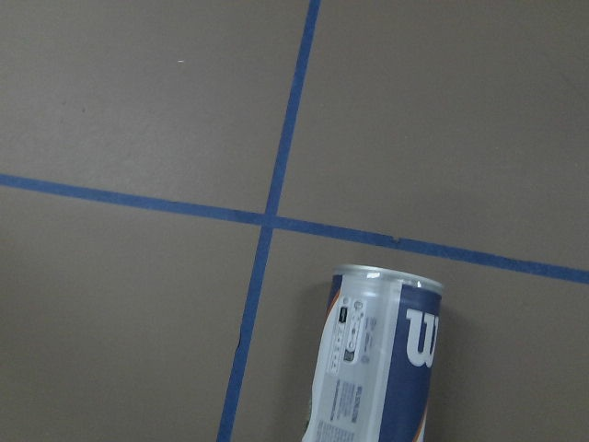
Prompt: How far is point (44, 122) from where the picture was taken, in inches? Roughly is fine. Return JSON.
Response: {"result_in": 15}

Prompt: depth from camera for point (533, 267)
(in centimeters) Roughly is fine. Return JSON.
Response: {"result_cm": 32}

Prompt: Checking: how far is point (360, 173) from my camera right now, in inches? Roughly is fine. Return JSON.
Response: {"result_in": 14}

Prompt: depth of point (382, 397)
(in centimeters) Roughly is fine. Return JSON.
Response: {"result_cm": 24}

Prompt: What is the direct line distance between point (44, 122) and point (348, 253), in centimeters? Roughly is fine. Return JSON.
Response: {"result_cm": 29}

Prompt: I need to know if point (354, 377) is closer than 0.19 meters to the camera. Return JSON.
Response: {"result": false}

